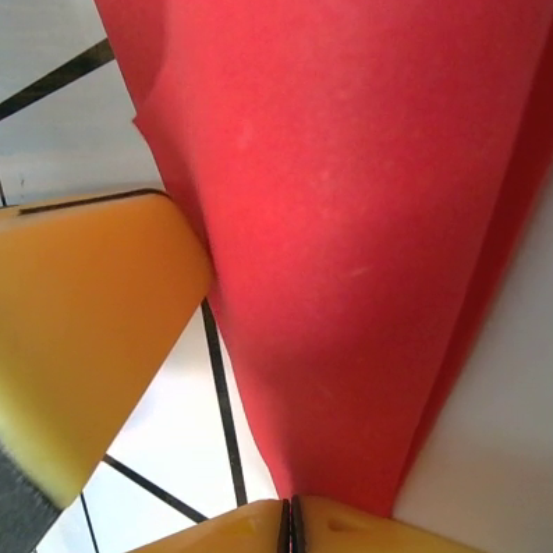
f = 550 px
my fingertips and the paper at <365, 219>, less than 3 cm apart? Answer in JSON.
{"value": false}
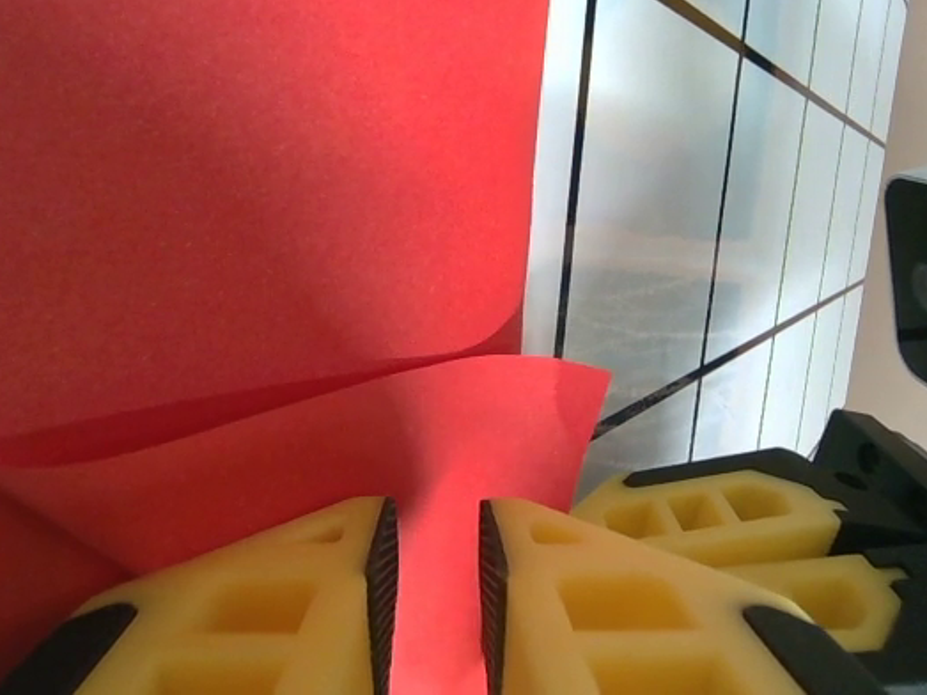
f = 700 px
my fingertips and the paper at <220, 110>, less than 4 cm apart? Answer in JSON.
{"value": false}
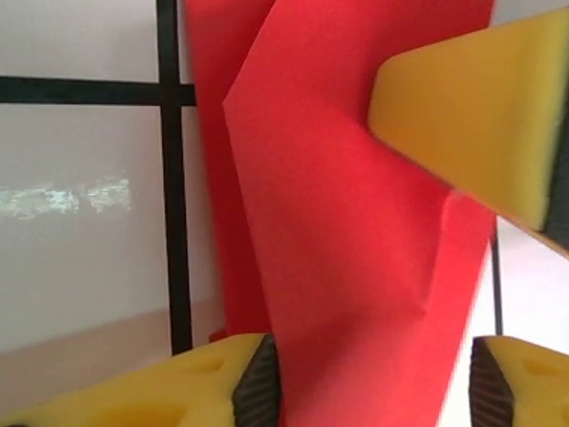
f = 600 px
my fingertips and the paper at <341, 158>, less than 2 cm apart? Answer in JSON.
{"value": false}
